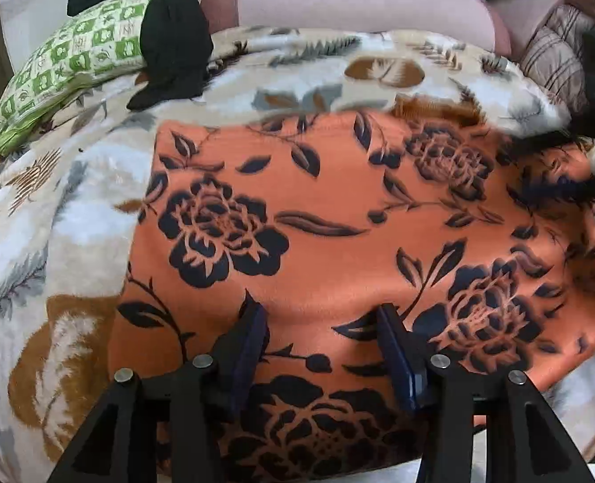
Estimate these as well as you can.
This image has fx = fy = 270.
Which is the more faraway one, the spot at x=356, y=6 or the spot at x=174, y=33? spot at x=356, y=6
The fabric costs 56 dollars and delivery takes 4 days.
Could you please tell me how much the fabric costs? 56 dollars
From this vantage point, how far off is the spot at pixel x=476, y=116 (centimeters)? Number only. 22.4
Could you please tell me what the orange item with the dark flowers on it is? A piece of floral fabric
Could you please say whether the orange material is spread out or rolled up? Spread out
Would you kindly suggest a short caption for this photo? Robot grippers over cloth on a bed
